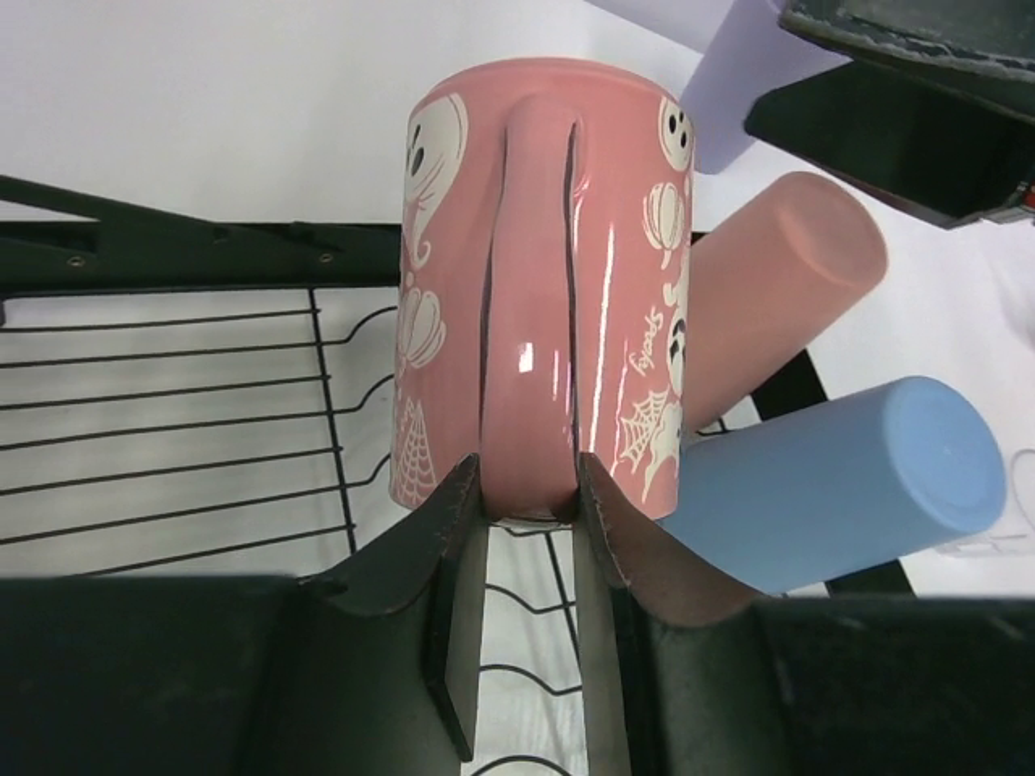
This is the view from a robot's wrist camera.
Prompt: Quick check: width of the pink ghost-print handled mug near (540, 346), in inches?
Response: About 2.9 inches

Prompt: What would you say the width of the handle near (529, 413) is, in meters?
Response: About 0.019 meters

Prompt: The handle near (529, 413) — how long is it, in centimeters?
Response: About 9.2 centimeters

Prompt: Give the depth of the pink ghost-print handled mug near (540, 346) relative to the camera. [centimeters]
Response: About 13.2 centimeters

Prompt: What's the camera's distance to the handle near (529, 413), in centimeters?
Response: About 12.9 centimeters

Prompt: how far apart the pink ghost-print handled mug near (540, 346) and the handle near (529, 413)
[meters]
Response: About 0.014 meters

